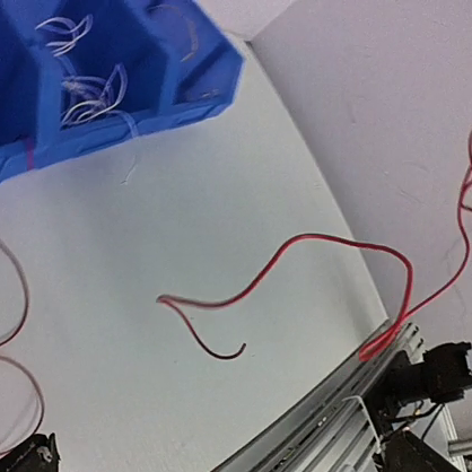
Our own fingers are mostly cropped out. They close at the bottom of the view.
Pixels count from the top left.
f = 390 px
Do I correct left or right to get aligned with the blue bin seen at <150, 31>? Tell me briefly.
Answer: Easy: left.
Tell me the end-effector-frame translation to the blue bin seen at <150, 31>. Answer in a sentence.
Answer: Go 2.9 inches left, 6.3 inches up and 13.9 inches forward.
